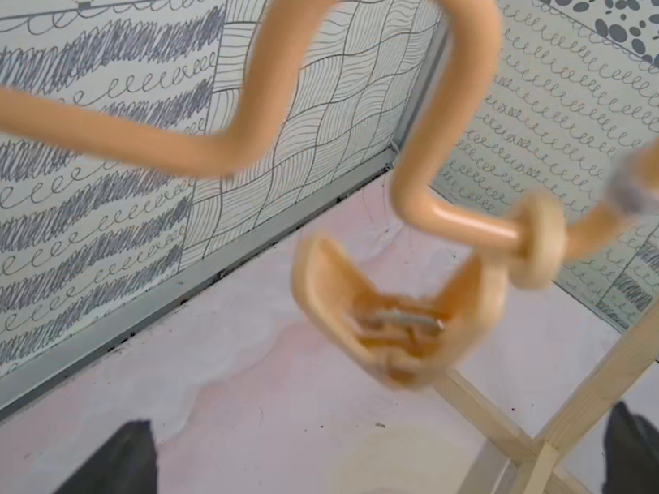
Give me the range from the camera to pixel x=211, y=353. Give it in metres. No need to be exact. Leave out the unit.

0.49

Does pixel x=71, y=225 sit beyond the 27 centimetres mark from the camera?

yes

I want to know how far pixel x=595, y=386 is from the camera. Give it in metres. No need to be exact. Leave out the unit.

0.41

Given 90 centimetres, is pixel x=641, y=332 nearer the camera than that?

yes

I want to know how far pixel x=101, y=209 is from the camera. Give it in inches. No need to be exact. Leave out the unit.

16

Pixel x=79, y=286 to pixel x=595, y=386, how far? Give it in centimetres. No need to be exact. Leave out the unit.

40

